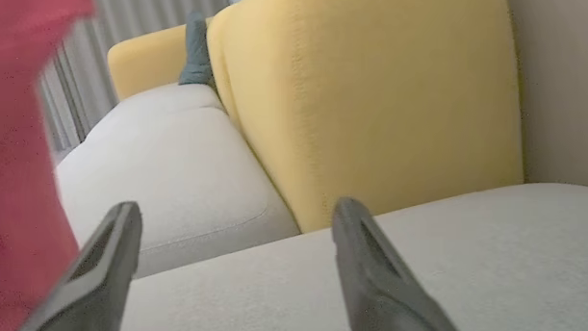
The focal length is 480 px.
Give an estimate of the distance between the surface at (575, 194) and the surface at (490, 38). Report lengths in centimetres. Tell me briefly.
The Euclidean distance from the surface at (575, 194) to the surface at (490, 38) measures 21.9 cm.
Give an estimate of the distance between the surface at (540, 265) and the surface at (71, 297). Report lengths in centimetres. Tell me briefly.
The Euclidean distance from the surface at (540, 265) to the surface at (71, 297) measures 38.3 cm.
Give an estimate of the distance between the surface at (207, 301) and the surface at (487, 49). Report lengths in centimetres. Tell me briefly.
The Euclidean distance from the surface at (207, 301) to the surface at (487, 49) measures 46.5 cm.
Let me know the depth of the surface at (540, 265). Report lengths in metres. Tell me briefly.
Measured from the camera, the surface at (540, 265) is 0.384 m away.
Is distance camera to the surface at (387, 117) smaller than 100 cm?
Yep
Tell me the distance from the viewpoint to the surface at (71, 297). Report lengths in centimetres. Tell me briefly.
Relative to the camera, the surface at (71, 297) sits at a depth of 7.7 cm.
